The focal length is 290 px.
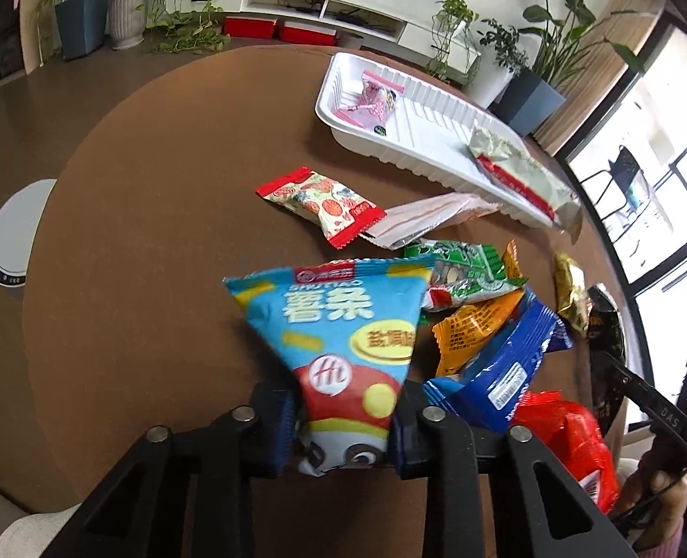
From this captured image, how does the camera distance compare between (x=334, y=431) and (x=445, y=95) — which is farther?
(x=445, y=95)

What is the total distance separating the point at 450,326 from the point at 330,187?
0.103m

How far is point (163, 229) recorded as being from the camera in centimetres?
14.0

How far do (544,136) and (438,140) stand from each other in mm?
2444

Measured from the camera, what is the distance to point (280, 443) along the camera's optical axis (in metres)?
0.069

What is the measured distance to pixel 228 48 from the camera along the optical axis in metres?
1.160

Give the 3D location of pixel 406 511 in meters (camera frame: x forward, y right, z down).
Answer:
(0.108, 0.032, 0.115)

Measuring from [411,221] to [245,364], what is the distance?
11.8 cm

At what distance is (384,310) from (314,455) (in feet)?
0.173

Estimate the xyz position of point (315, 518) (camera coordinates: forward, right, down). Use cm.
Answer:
(9.7, -1.2, 10.6)

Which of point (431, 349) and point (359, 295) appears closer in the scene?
point (359, 295)

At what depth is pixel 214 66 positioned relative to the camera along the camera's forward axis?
0.793 feet

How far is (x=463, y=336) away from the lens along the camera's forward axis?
5.36 inches

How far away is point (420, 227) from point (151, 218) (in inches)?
6.09

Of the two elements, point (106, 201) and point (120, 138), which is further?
point (120, 138)

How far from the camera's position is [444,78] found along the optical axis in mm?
1412

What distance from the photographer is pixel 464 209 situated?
17.4 cm

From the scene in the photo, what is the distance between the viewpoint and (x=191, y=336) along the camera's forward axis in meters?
0.120

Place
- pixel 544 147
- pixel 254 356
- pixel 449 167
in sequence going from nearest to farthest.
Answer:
pixel 254 356 → pixel 449 167 → pixel 544 147

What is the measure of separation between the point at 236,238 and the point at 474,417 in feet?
0.509

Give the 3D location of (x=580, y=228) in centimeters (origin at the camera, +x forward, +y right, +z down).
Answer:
(21.3, 23.2, -5.1)

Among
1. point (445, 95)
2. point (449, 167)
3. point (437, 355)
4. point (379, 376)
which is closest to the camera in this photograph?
point (379, 376)

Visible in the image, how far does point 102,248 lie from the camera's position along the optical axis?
0.122 m
